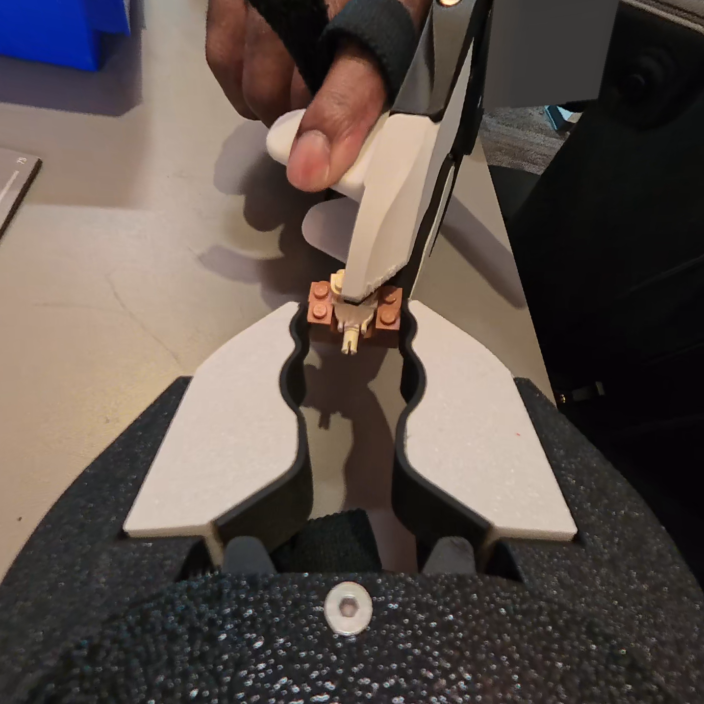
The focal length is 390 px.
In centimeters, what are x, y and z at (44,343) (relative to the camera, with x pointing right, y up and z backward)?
(-12.0, 0.4, -15.5)

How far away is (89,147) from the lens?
19.4cm

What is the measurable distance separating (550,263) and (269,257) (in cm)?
18.9

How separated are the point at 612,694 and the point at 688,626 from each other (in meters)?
0.018

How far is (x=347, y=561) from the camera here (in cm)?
16.2

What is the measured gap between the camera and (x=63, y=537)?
2.43 inches

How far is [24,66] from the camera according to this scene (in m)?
0.199

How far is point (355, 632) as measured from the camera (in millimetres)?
51

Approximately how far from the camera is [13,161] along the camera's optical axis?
0.175 meters

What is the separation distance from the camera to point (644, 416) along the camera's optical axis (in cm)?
20.9

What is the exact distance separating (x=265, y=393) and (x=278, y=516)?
0.027 metres

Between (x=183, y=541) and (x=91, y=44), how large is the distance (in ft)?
0.828

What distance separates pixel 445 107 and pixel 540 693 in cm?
12.8

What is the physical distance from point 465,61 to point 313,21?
0.048 metres

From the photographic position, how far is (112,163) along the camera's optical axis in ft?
0.637

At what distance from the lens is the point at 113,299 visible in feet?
0.558

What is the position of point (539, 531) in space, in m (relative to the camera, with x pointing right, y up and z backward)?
(0.029, -0.028, -0.062)

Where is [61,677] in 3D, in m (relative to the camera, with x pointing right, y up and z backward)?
(-0.032, -0.035, -0.045)
